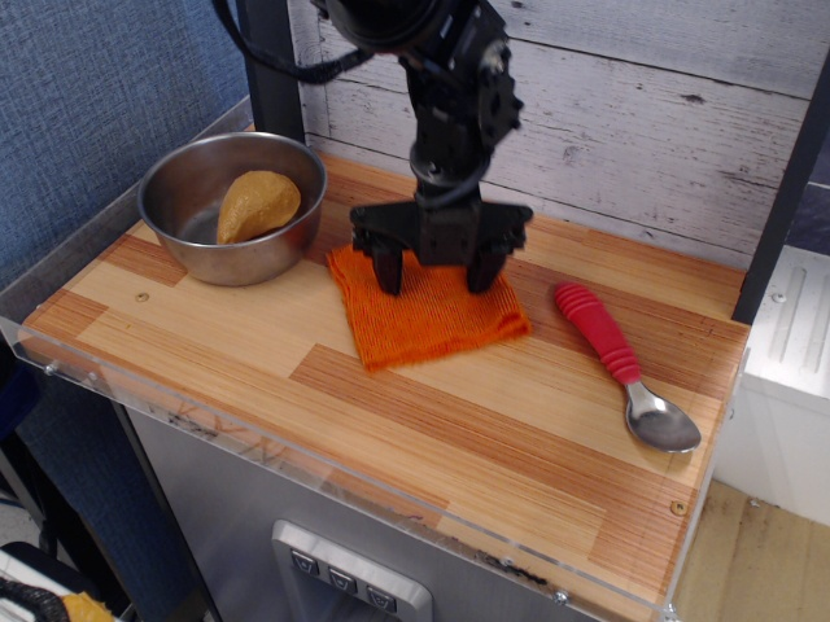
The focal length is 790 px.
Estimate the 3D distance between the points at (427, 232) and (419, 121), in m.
0.055
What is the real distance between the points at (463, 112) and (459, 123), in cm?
0.9
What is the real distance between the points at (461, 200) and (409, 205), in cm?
6.3
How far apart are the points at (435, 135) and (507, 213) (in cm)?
7.8
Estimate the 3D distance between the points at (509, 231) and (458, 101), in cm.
8.6
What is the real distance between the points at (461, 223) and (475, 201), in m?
0.013
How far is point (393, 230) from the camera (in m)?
0.435
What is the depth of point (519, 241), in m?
0.455
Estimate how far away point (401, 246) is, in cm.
45.4
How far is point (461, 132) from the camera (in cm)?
37.4
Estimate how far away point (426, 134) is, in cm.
39.0
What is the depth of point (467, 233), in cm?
40.2
